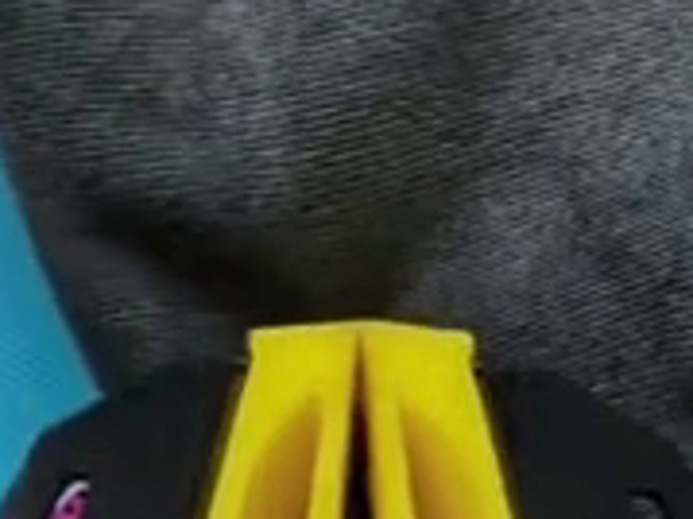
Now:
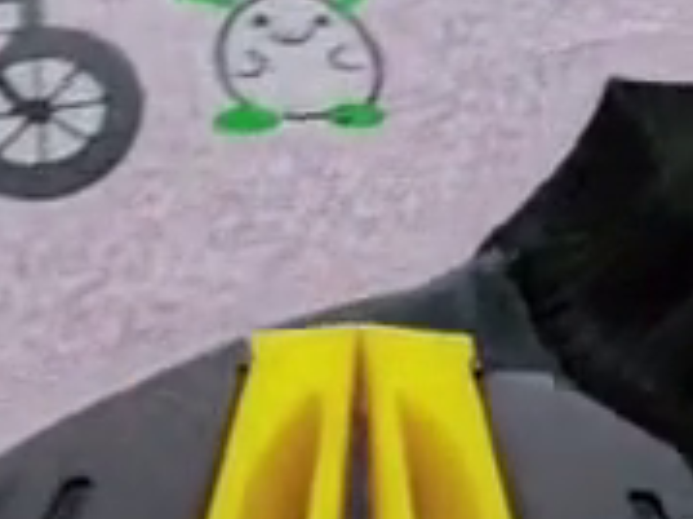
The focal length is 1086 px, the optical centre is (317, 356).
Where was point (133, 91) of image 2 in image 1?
out of view
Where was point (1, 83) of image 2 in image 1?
out of view
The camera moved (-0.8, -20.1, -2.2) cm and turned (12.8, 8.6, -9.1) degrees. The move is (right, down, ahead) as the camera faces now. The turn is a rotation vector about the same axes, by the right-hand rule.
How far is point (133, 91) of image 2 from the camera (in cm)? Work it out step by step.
Match in image 1: out of view, so can't triangulate
Estimated depth: about 35.7 cm
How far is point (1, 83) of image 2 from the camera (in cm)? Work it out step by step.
Match in image 1: out of view, so can't triangulate
Estimated depth: about 35.4 cm
